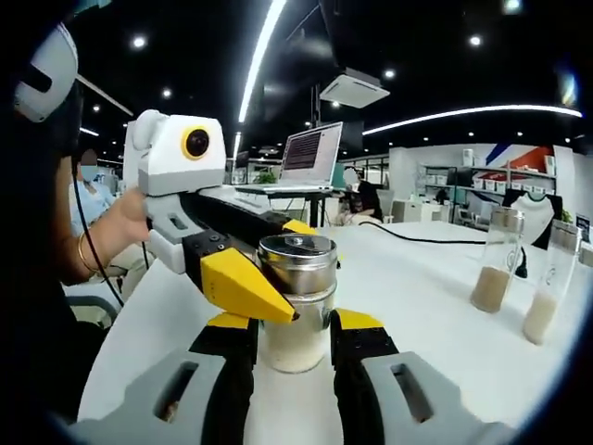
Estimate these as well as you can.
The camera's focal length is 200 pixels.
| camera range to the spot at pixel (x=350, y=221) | 2.00 meters. |
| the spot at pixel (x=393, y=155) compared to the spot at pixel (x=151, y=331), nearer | The spot at pixel (x=151, y=331). |
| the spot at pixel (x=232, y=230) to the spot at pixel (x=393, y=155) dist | 5.92 meters. |
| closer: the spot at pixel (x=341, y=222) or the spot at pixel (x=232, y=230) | The spot at pixel (x=232, y=230). |
